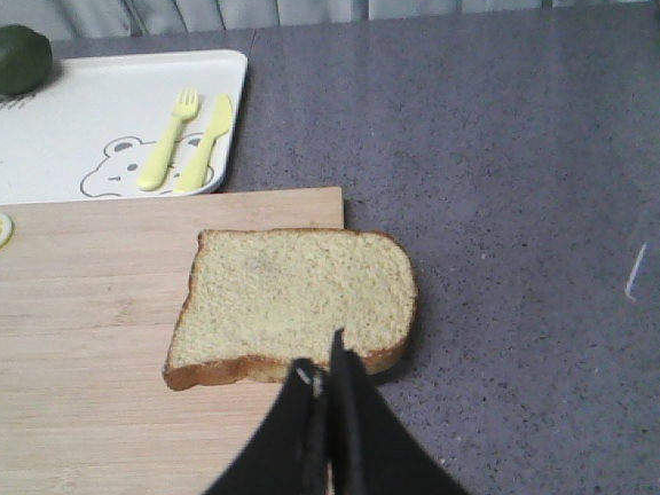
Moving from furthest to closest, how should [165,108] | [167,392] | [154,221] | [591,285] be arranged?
[165,108] > [154,221] > [591,285] > [167,392]

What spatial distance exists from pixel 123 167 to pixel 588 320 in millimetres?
391

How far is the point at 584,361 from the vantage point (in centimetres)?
33.4

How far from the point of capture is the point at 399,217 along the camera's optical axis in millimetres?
434

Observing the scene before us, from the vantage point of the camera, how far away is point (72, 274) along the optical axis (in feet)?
1.275

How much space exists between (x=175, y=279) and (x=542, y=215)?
270 mm

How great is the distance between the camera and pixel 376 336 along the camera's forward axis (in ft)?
1.029

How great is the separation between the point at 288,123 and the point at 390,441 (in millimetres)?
488

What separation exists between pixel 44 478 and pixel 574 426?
10.84 inches

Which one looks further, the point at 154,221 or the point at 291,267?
the point at 154,221

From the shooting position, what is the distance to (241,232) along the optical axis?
1.257 ft

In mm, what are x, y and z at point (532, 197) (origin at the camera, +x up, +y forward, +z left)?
(38, 441, -156)

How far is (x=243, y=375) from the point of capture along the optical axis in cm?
31.6

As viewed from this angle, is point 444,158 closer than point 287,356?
No

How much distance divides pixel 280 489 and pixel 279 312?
263mm

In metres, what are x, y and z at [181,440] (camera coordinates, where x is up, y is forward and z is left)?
(-0.101, 0.296, 0.078)

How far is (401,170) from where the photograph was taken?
47.8 centimetres

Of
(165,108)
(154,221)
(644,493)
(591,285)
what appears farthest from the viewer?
(165,108)

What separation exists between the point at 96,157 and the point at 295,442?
1.625ft

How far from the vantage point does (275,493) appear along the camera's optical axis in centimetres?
6.9

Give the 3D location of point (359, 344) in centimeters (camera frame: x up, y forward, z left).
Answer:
(-5.3, 31.0, -1.6)

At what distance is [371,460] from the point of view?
7.6 cm

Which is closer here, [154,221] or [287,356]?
[287,356]
